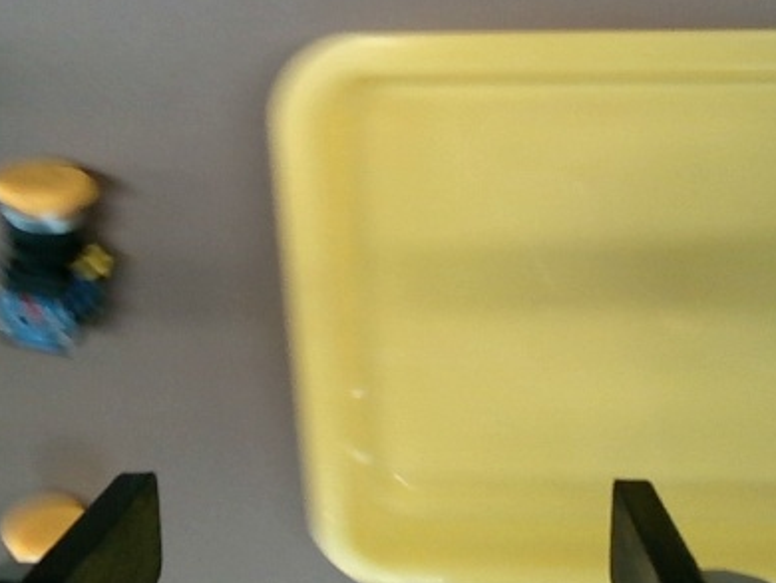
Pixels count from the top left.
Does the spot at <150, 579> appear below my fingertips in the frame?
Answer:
Yes
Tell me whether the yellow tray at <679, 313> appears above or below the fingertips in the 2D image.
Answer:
Above
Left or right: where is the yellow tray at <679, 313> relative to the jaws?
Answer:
Right
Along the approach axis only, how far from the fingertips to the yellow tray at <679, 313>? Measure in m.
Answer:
~0.171m
